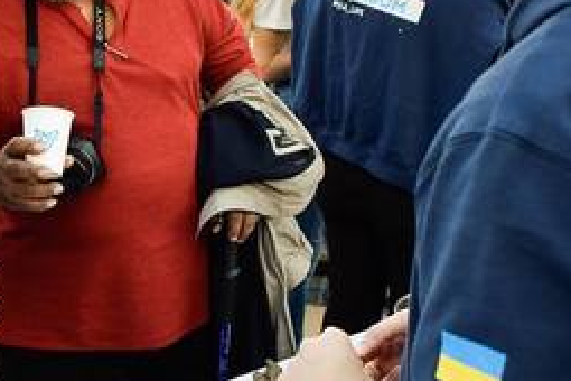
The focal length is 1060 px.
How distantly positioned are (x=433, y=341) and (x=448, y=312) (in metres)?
0.04

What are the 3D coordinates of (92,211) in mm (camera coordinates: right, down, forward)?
(-445, 48, 2430)

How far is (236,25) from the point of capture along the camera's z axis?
2801 mm

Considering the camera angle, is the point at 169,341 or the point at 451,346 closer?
the point at 451,346

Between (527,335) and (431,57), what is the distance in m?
2.46

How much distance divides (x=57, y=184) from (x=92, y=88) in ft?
1.01

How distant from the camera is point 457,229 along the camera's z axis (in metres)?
0.86

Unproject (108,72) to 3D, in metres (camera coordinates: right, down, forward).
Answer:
(-0.41, -0.27, 2.44)

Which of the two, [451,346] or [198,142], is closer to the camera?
[451,346]

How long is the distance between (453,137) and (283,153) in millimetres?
1720

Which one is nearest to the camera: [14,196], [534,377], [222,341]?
[534,377]

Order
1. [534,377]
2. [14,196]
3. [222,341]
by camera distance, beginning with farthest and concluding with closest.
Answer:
[222,341]
[14,196]
[534,377]

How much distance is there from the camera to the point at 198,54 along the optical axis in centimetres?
263

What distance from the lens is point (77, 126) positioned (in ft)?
7.96

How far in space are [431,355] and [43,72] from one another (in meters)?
1.70

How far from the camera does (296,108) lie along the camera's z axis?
143 inches

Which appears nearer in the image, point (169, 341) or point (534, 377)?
point (534, 377)

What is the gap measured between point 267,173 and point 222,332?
41cm

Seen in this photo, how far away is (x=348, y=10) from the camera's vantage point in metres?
3.35

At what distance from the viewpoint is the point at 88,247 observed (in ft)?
8.01

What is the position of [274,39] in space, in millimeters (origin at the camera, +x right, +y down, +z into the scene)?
(-49, -587, 4206)

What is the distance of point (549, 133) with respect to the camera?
0.83 metres

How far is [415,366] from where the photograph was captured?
925mm
